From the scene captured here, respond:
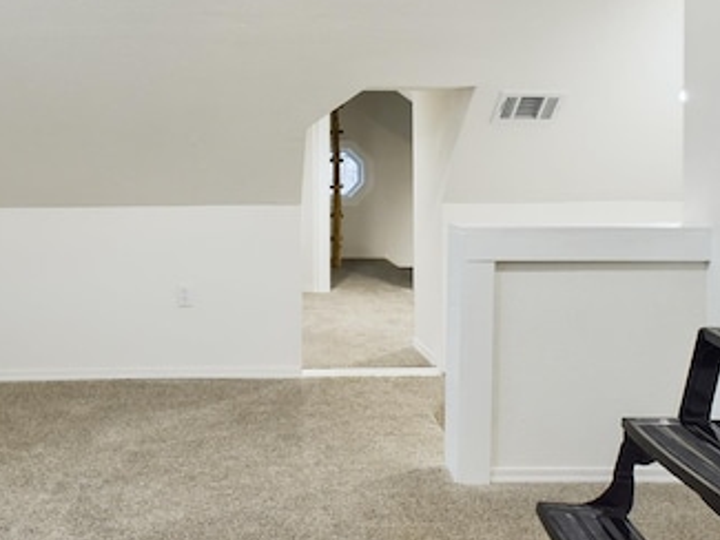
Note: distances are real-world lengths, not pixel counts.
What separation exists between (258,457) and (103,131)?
5.30 feet

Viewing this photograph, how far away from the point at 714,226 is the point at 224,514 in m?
1.85

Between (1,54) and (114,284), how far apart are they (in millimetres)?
1346

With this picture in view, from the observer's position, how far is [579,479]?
9.46ft

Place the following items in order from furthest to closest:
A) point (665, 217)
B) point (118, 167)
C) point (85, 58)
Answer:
1. point (665, 217)
2. point (118, 167)
3. point (85, 58)

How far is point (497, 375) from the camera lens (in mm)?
2815

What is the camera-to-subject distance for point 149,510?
2.48m

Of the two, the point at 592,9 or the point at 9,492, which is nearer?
the point at 9,492

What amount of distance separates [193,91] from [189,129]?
0.75 feet

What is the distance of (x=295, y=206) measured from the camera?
12.9ft

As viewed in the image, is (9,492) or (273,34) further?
(273,34)

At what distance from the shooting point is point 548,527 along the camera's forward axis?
72.5 inches

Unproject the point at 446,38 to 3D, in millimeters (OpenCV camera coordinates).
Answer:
(362, -995, 3322)

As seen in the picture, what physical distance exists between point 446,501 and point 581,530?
88 centimetres

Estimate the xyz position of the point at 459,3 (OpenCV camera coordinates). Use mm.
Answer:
(398, -1089, 3148)

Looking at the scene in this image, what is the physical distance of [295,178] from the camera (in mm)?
3779

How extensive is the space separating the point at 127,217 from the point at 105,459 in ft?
4.60

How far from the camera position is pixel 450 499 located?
8.79 ft

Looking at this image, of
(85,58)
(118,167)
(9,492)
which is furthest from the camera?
(118,167)

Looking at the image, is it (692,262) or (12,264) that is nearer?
(692,262)

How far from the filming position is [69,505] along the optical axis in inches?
97.6

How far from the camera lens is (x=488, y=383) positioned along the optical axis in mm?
2797

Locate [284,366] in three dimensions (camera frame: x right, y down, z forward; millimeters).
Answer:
(-401, 487, 4034)
